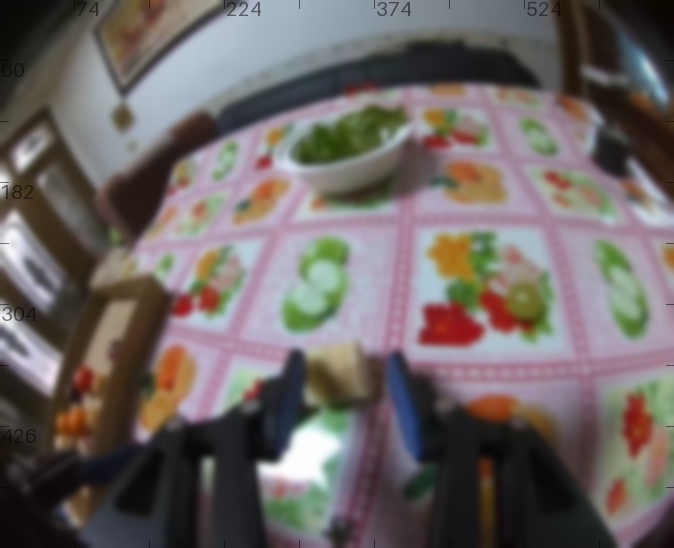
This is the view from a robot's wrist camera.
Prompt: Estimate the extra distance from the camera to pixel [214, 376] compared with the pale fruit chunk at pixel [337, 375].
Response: 1.9 inches.

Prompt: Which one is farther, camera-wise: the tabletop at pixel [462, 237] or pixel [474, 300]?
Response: The tabletop at pixel [462, 237].

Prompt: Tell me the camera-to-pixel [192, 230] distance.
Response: 12.5 inches.

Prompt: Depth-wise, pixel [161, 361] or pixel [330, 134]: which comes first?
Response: Pixel [161, 361].

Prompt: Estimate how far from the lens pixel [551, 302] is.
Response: 5.0 inches.

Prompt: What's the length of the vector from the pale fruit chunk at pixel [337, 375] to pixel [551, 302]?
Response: 5.5 inches.

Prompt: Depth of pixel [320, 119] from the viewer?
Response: 10.7 inches.

